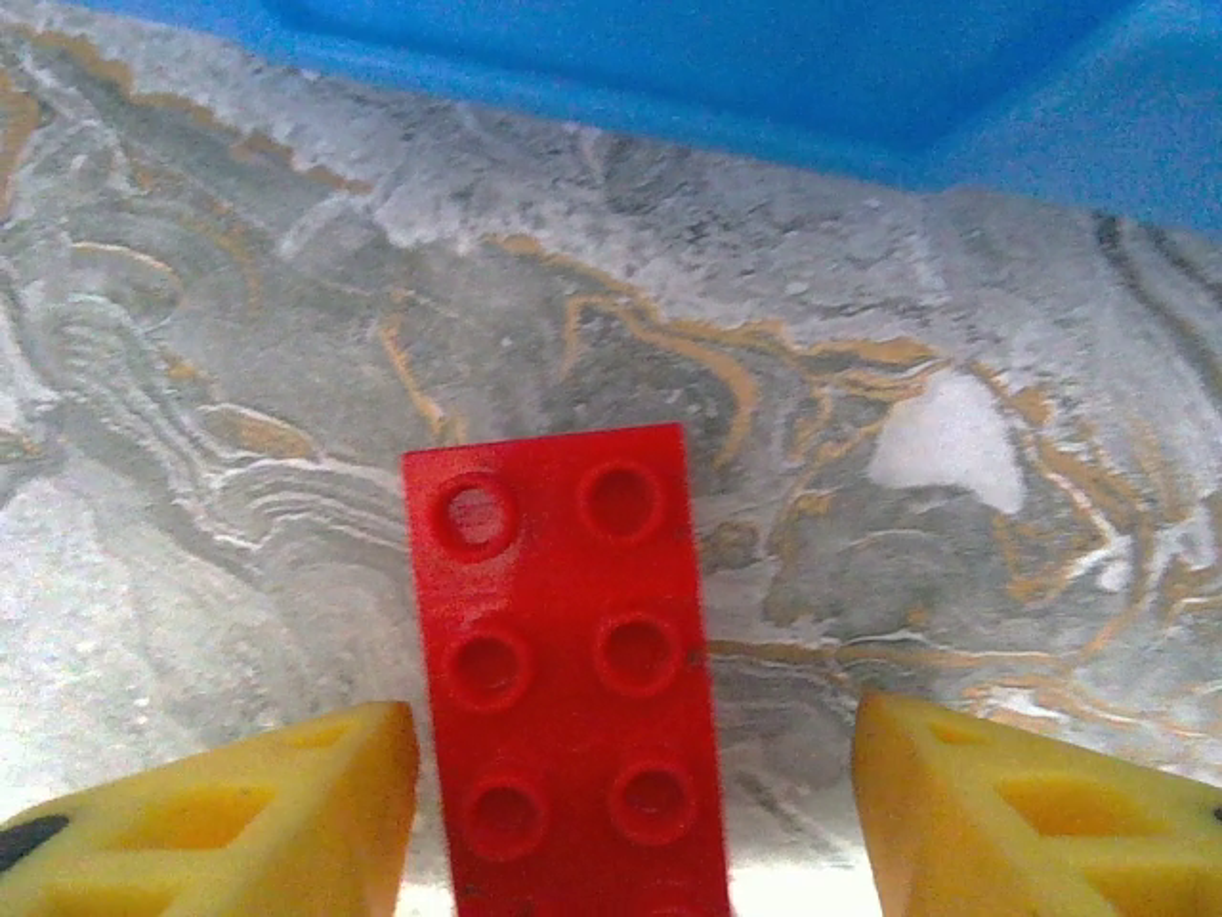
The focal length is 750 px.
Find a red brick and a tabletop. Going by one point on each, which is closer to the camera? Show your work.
Red brick: pixel (564, 669), depth ≈ 7.9 cm
Tabletop: pixel (230, 383), depth ≈ 10.1 cm
Comparison: 7.9 < 10.1
Closer: red brick
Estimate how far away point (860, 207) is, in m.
0.10
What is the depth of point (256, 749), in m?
0.08
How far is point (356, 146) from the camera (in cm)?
10.1
